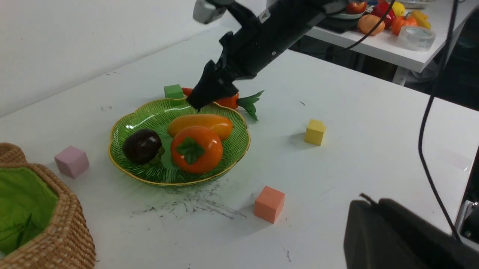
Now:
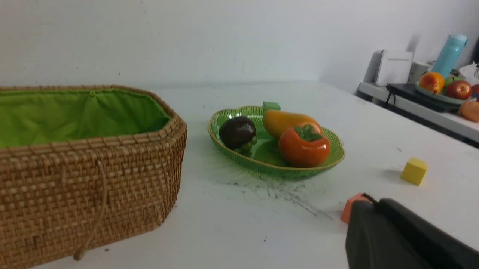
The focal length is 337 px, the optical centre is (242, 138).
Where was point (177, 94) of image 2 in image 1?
[69, 98]
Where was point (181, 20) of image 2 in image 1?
[44, 16]
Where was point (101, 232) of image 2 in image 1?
out of view
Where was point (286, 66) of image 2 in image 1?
[183, 24]
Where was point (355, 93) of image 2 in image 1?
hidden
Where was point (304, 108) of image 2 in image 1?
hidden
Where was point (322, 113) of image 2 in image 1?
hidden
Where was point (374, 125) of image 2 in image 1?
[279, 77]
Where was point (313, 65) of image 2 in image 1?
hidden
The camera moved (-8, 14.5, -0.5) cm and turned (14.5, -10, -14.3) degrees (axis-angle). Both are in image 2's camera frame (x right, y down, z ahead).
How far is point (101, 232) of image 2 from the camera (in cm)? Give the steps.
Match in image 1: out of view, so can't triangulate
Depth by eye ≈ 34.8 cm
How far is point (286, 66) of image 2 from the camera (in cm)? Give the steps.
Match in image 1: (183, 24)
Lens distortion: small
Without the rotation = (183, 24) rotated by (-14.5, 10, 14.3) degrees = (261, 110)
Disparity in y = 110 - 66 = 44 px
Pixels from centre = 110 - 138 = -28 px
Depth = (focal length * move down - pixels from centre * move ahead) / disparity = (337 * 14.5 - (-28) * (-0.5)) / 44 = (4886.5 - 14) / 44 = 4872.5 / 44 = 110.7 cm
